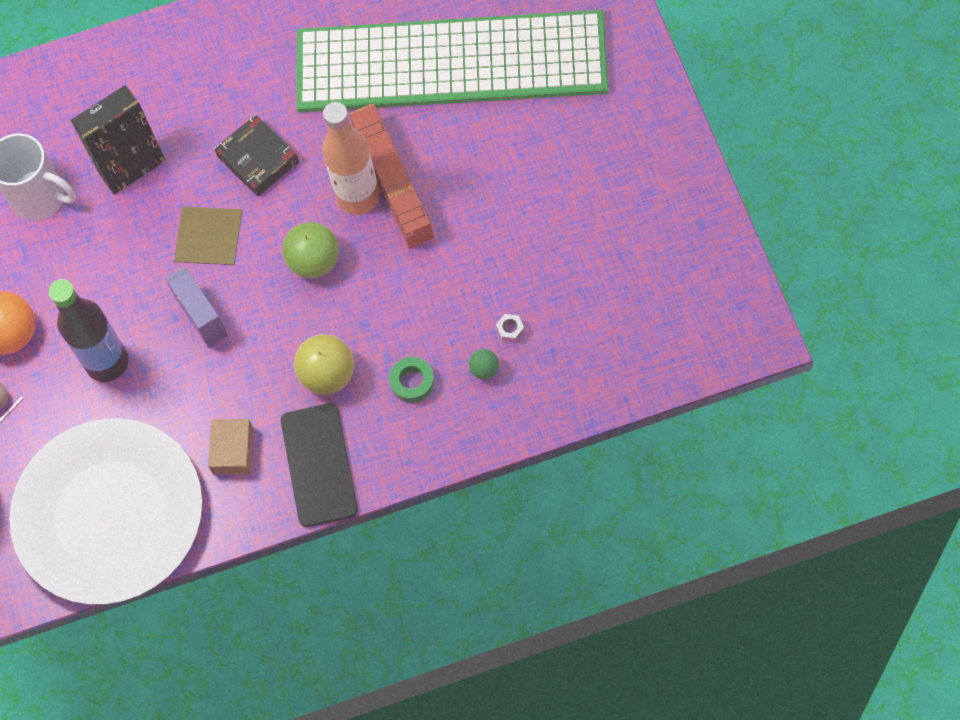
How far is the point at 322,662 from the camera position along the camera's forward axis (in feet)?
11.38

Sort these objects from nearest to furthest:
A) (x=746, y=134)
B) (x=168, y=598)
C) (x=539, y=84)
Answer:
(x=539, y=84) → (x=168, y=598) → (x=746, y=134)

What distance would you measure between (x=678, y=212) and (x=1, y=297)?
908 mm

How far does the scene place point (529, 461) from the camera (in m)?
2.59

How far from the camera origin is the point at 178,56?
2843 mm

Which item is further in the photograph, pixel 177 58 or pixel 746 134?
pixel 746 134

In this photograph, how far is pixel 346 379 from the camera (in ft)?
8.51

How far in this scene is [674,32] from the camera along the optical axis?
389.4cm

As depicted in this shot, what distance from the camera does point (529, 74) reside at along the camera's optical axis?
9.095 feet

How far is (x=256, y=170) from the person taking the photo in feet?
8.97

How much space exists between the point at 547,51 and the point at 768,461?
106.2cm

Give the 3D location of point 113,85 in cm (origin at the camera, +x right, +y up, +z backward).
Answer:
(-51.9, 38.9, -283.3)

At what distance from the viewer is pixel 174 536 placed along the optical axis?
2558mm

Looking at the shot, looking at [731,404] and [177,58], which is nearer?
[177,58]

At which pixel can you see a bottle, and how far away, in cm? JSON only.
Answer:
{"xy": [88, 333], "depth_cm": 252.6}

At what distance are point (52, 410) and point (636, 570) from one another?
1.23 metres

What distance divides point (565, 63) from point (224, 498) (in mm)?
765

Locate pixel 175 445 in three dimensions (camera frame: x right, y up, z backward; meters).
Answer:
(-0.395, -0.111, -2.592)
